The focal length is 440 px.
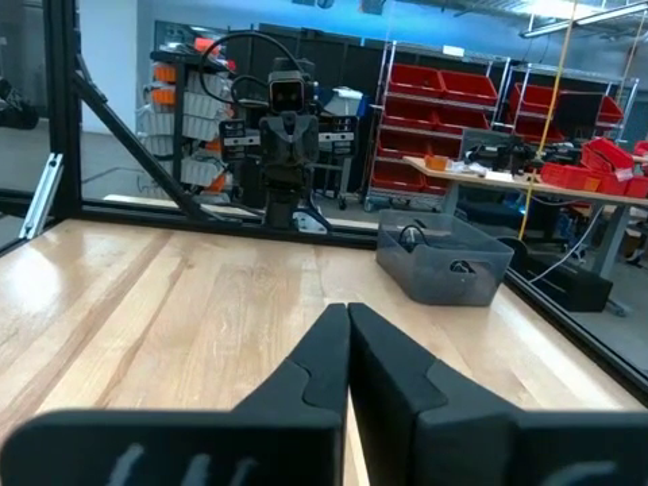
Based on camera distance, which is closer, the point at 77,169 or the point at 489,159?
the point at 77,169

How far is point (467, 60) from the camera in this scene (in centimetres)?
416.4

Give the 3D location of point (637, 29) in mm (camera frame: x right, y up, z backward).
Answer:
(3143, 2148, -4548)

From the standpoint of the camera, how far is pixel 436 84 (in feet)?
13.313

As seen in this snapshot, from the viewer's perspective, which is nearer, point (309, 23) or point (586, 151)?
point (586, 151)

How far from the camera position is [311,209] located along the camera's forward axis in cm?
78.2

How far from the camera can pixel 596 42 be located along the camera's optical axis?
15.120 feet

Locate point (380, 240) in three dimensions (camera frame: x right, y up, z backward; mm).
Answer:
(88, 3, -703)

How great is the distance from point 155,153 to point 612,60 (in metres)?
4.685

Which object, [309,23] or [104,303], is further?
[309,23]

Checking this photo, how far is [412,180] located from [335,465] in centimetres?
433.8

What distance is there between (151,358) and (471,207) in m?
2.991

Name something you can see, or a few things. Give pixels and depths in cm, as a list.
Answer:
- tray [443, 261]: 56.1 cm

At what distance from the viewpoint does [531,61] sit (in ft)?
14.654

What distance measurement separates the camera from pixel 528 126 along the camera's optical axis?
432.6cm

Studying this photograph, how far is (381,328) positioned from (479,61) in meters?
4.669

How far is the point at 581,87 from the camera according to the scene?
172.68 inches

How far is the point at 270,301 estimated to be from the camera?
0.522 meters
